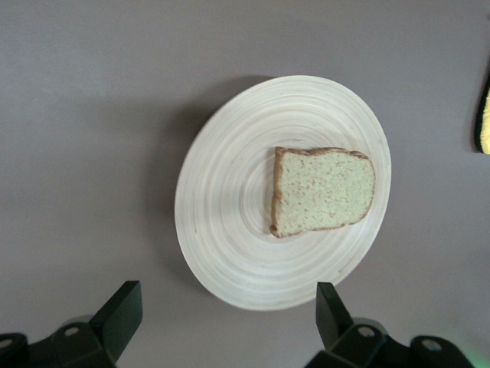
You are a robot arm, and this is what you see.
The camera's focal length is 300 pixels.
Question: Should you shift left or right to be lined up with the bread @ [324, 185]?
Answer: right

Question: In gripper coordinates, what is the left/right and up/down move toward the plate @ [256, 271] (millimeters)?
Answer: right 22 and down 72

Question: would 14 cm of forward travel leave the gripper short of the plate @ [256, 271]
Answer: Yes.

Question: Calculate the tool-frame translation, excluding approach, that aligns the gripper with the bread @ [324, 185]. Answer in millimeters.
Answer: right 111 and up 44

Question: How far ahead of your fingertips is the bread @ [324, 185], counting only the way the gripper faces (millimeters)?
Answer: 230

